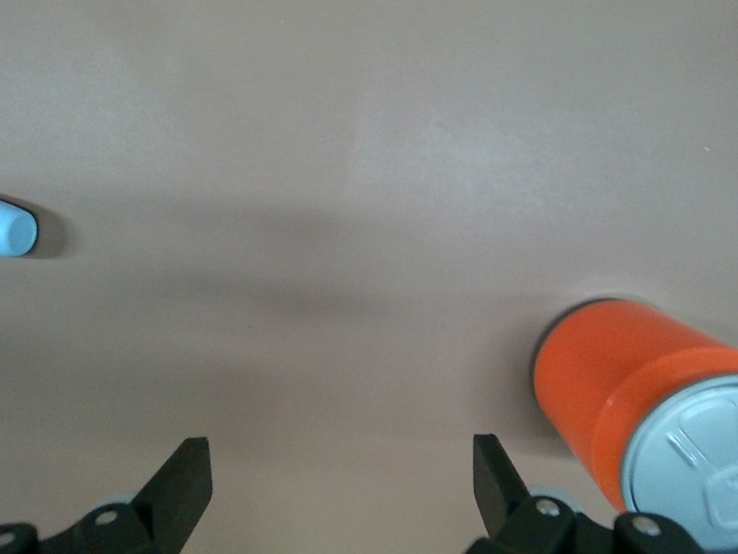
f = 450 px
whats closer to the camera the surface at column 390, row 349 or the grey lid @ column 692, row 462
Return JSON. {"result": "grey lid @ column 692, row 462"}
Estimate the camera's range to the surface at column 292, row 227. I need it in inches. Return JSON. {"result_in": 20.8}
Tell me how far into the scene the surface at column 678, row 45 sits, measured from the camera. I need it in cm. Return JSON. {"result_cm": 47.0}
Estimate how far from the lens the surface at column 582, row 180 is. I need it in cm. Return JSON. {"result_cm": 50.1}
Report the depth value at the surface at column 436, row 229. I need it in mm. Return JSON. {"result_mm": 520}
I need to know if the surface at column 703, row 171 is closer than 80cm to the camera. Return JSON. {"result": true}
